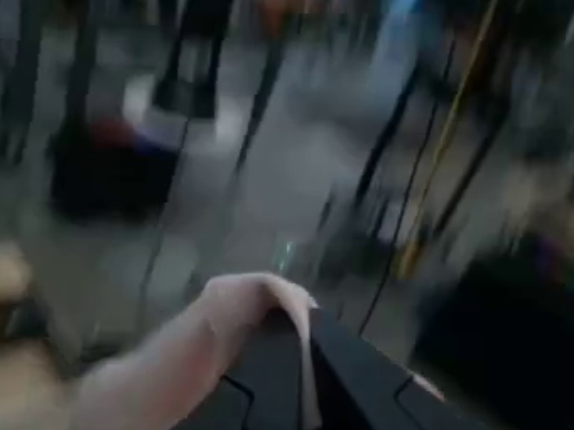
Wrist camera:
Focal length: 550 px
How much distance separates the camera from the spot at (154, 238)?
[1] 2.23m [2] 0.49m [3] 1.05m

1

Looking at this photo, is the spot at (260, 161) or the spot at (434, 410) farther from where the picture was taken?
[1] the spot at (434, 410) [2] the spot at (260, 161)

2

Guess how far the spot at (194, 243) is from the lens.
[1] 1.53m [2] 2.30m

2

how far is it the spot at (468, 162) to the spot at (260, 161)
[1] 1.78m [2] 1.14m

2

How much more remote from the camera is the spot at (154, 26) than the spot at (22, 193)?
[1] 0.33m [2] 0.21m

1

